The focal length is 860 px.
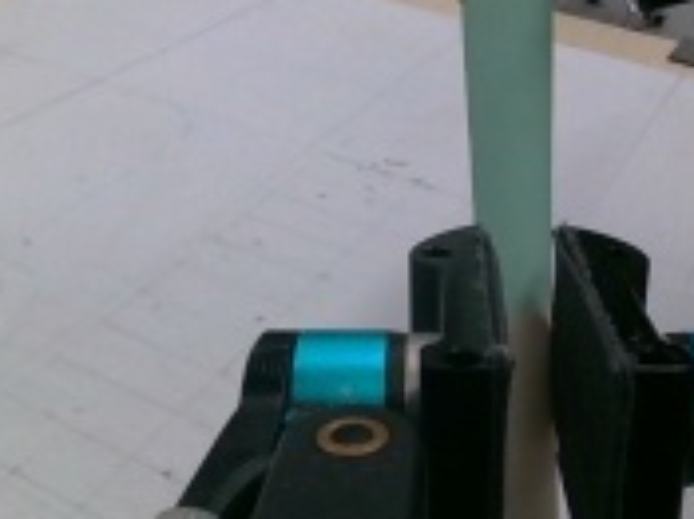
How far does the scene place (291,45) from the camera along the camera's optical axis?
1.605 ft

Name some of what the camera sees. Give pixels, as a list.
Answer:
- handle (509,41)

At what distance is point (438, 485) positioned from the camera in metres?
0.075

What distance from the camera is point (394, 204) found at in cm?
35.9

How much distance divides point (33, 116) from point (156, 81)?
0.063 metres

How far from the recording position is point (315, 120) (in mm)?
416

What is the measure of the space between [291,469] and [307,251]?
0.870 ft

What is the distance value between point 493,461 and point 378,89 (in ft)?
1.278

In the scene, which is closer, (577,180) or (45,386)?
(45,386)

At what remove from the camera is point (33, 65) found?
458 mm

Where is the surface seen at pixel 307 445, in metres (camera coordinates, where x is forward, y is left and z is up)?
(0.068, 0.003, -0.015)

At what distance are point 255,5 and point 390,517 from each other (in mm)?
510

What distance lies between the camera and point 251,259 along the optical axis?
0.324 meters

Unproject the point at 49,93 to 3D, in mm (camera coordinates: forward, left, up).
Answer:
(433, 142, 81)

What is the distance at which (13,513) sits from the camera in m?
0.233

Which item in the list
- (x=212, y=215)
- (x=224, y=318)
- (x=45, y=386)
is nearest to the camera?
(x=45, y=386)

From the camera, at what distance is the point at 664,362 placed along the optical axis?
7.3 centimetres

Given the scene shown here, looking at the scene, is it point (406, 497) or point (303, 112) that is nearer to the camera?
point (406, 497)
